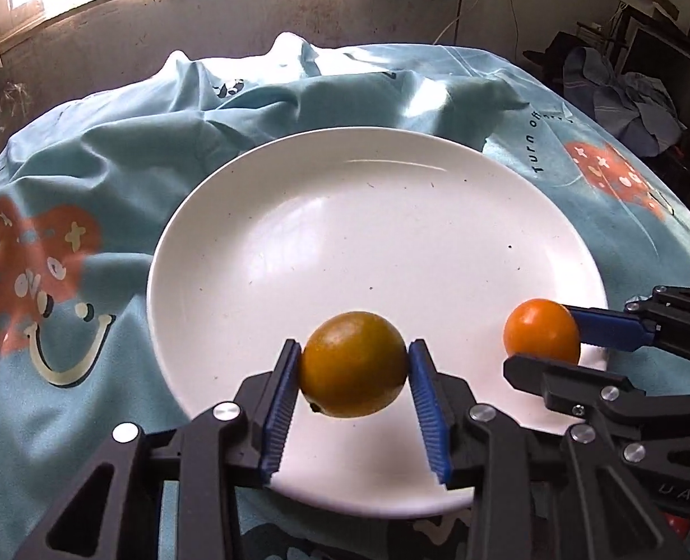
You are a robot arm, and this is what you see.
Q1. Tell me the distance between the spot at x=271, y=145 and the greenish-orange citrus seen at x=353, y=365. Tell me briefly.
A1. About 18.3cm apart.

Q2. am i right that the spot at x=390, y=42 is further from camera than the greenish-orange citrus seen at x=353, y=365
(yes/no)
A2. yes

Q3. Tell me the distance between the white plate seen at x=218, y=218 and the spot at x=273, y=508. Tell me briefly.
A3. Best guess: 16.2cm.

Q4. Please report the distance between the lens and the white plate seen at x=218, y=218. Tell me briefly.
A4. About 19.9cm from the camera.

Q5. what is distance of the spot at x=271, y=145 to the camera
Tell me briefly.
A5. 23.0cm, roughly.

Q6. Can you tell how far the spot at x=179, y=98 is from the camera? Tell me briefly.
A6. Maybe 32.3cm.

